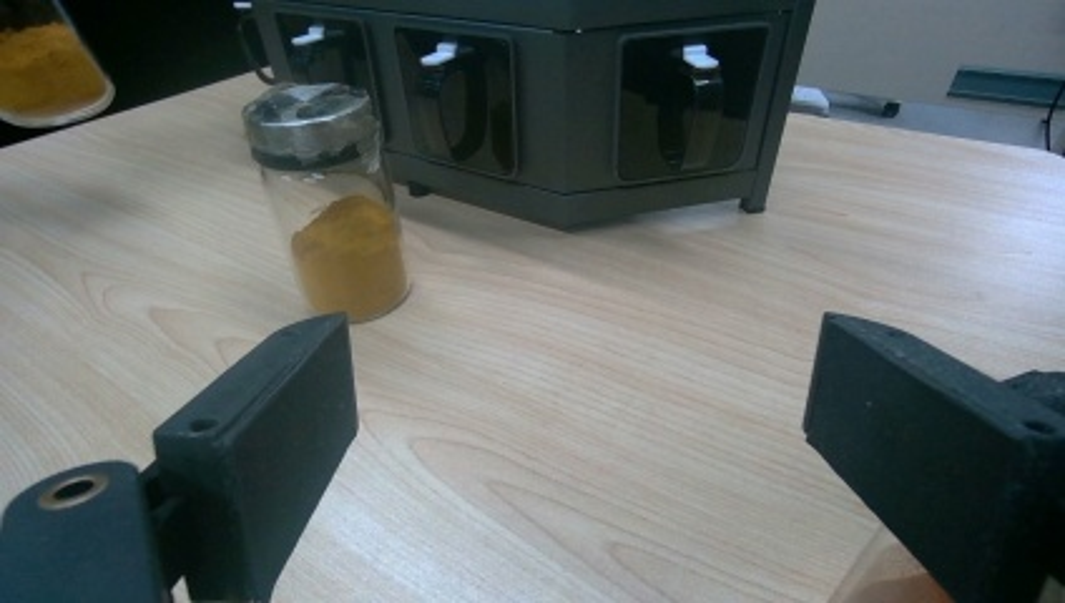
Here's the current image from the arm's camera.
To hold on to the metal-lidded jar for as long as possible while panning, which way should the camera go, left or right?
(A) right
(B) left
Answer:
(B) left
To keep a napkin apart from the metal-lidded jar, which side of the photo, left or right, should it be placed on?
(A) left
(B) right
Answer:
(B) right
